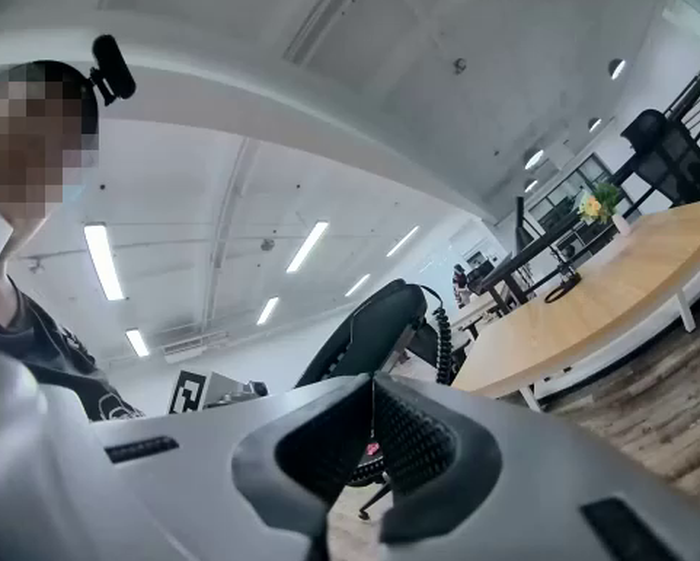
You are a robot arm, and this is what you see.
Of point (399, 86) and point (192, 147), is the latter farther from the camera?
(A) No (B) Yes
Answer:
(A)
Is point (312, 165) nearer the camera than point (309, 348) is?
(A) Yes (B) No
Answer:
(A)
What's the distance from my viewpoint to point (489, 347)?
(A) 59cm (B) 90cm (C) 38cm
Answer:
(B)
is point (464, 130) closer than 200cm to the camera
(A) No (B) Yes
Answer:
(A)
Point (312, 165) from point (464, 130), distance?
(A) 874cm (B) 276cm (C) 491cm
Answer:
(B)
what depth is point (332, 82) at
(A) 355cm (B) 188cm
Answer:
(B)
